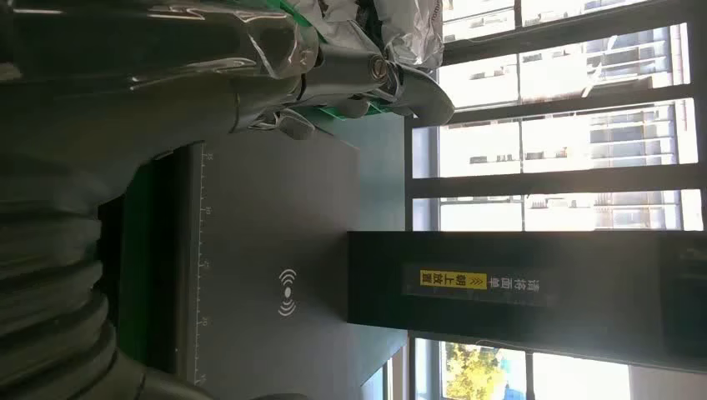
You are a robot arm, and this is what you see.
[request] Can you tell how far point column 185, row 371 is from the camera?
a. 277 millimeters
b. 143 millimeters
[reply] a.
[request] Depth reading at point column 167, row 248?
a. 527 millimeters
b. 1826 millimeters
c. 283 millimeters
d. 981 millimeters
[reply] c.
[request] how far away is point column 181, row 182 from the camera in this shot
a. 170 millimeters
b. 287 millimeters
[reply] b.
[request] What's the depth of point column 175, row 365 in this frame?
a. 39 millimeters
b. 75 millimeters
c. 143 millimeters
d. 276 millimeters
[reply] d.
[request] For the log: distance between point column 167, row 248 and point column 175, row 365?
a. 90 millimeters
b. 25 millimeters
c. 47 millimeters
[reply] a.
